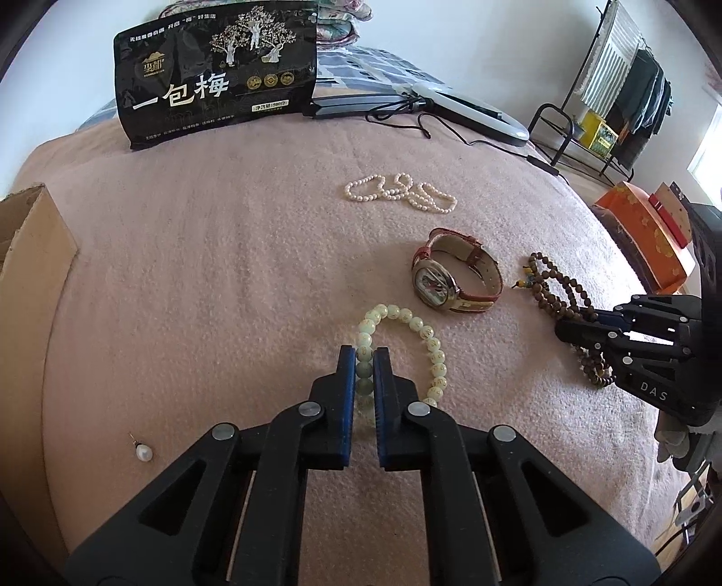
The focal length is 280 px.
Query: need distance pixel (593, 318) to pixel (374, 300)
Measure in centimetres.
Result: 16.6 centimetres.
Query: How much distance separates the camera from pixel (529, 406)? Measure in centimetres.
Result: 13.2 centimetres.
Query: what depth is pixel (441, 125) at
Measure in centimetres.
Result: 35.9 centimetres.
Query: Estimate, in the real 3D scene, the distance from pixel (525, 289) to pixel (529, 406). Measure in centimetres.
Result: 9.1 centimetres.
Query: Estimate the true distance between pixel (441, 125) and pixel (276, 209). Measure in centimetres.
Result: 31.3 centimetres.
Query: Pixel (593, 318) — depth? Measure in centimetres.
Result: 15.2 centimetres.
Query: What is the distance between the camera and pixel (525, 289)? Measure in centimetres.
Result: 18.7 centimetres.
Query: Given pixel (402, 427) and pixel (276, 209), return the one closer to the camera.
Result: Pixel (402, 427).
